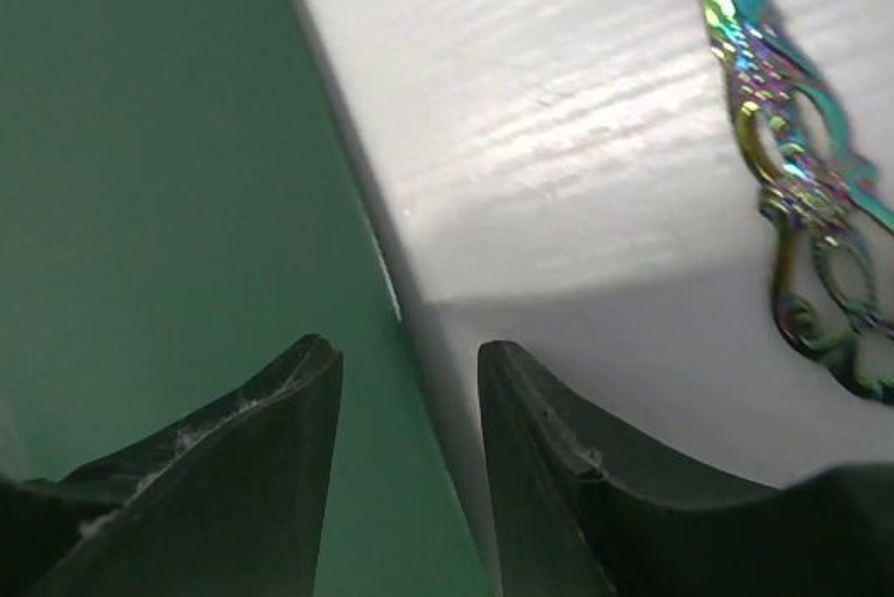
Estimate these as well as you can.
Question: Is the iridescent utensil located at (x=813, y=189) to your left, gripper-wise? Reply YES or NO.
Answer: NO.

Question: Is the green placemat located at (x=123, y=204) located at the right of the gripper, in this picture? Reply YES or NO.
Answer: NO.

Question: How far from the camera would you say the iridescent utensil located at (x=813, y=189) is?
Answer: That's 104 millimetres.

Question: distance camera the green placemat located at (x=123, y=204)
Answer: Roughly 230 millimetres from the viewpoint.

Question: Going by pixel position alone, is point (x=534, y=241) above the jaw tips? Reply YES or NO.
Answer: YES.

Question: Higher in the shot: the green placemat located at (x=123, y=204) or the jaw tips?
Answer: In the shot, the green placemat located at (x=123, y=204) appears higher than the jaw tips.

